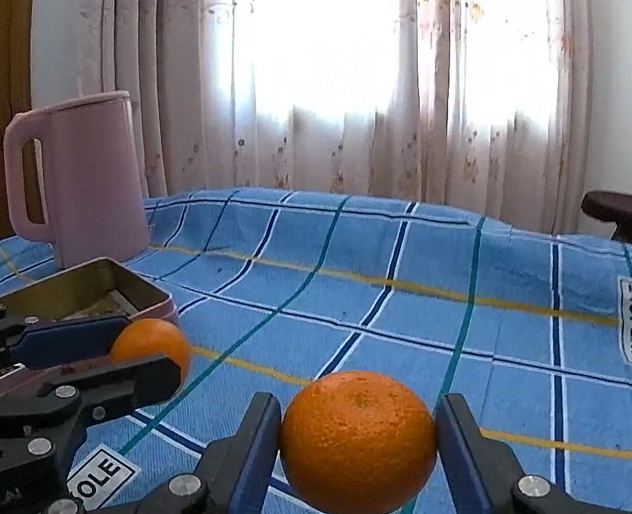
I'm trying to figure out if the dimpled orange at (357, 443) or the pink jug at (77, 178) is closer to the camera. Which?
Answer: the dimpled orange
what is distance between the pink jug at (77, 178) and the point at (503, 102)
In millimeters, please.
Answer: about 1774 millimeters
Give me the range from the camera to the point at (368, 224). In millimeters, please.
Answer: about 441 millimeters
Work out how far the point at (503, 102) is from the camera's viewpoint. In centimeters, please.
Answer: about 169.2 centimeters
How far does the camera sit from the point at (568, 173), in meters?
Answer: about 2.025 meters
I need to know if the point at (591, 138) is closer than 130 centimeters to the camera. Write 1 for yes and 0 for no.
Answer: 0
